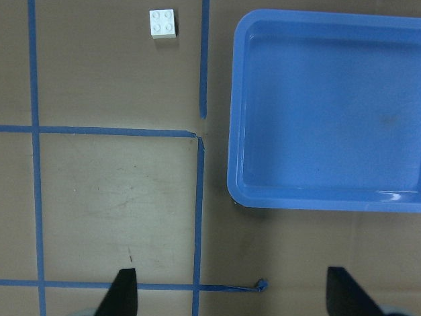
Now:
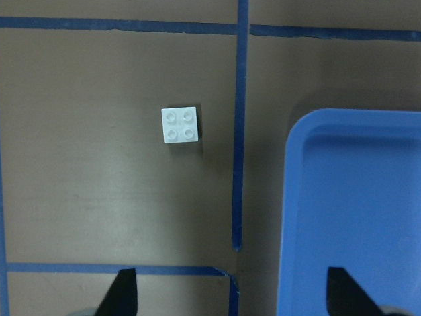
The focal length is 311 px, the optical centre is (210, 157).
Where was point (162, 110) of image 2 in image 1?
[150, 11]
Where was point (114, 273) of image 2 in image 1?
[116, 135]
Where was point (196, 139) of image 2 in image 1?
[173, 32]
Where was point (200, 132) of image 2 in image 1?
[177, 31]
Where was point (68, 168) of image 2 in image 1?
[84, 56]
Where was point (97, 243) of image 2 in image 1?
[104, 112]
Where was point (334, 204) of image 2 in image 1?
[270, 84]
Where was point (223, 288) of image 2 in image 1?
[193, 146]
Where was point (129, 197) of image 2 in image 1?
[127, 78]
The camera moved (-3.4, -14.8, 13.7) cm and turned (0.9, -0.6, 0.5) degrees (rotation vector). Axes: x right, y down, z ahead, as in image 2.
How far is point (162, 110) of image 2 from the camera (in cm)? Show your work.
Match in image 1: (150, 11)
Lens distortion: small
Without the rotation = (150, 11) rotated by (-0.9, 0.6, -0.5) degrees = (153, 18)
Disparity in y = 18 − 110 = -92 px
Pixels from centre = 18 − 157 = -139 px
Depth = (focal length × move down − pixels from centre × move ahead) / disparity = (311 × (-14.8) − (-139) × 13.7) / (-92) = (-4602.8 − (-1904.3)) / (-92) = -2698.5 / (-92) = 29.3 cm
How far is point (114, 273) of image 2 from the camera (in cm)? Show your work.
Match in image 1: (116, 135)
Lens distortion: small
Without the rotation = (116, 135) rotated by (-0.9, 0.6, -0.5) degrees = (119, 141)
Disparity in y = 141 − 273 = -132 px
Pixels from centre = 141 − 157 = -16 px
Depth = (focal length × move down − pixels from centre × move ahead) / disparity = (311 × (-14.8) − (-16) × 13.7) / (-132) = (-4602.8 − (-219.2)) / (-132) = -4383.6 / (-132) = 33.2 cm
